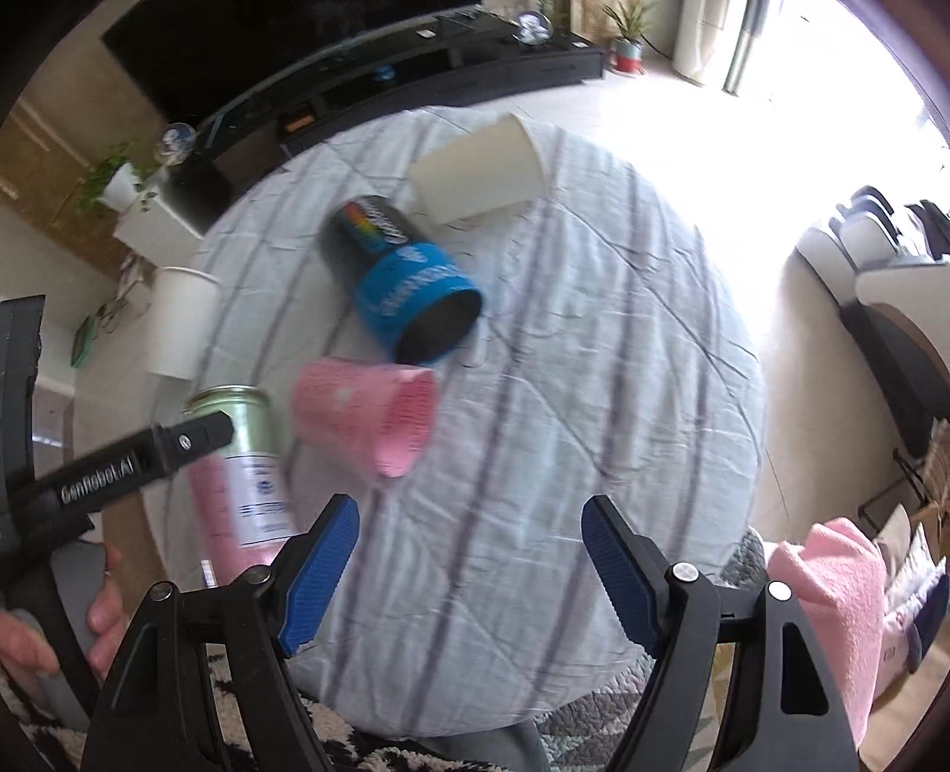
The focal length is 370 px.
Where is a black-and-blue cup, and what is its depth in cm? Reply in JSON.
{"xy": [404, 279], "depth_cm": 18.0}
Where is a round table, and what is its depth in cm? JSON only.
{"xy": [624, 333], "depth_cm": 21.7}
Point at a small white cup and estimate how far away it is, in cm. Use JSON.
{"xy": [481, 170], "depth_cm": 20.3}
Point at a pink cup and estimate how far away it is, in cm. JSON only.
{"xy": [369, 416], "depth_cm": 16.7}
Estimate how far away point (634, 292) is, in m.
0.222
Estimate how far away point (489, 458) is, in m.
0.214
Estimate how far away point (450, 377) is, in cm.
22.9
